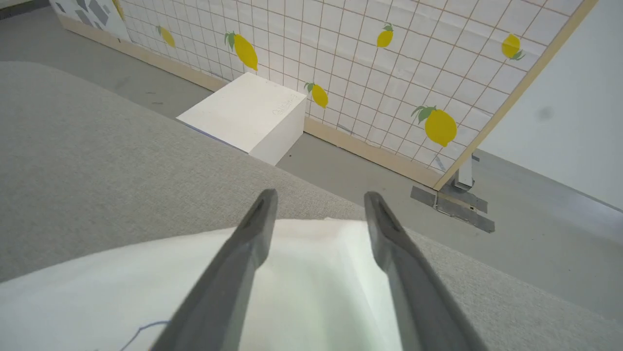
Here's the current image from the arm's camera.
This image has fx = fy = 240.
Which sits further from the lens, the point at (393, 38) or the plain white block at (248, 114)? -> The plain white block at (248, 114).
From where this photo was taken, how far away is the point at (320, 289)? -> 17.2 centimetres.
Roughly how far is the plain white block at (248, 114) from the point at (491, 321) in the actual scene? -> 61.7 centimetres.
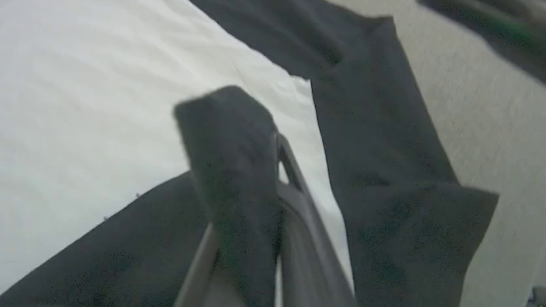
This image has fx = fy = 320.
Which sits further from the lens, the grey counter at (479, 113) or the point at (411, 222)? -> The grey counter at (479, 113).
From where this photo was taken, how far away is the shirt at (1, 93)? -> 19.3 centimetres.
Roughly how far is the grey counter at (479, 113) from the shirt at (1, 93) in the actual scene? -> 35.1 centimetres.
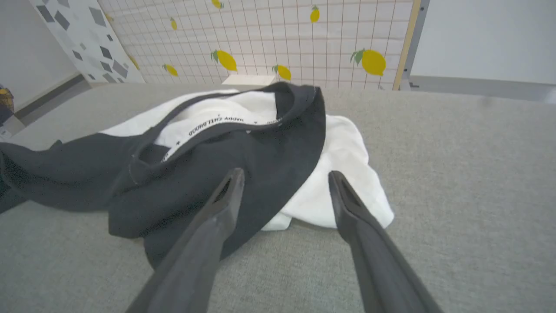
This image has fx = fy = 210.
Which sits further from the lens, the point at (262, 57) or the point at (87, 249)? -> The point at (262, 57).
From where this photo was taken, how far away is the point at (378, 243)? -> 6.8 centimetres.
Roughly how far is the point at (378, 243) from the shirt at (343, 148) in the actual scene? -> 14.4 centimetres.
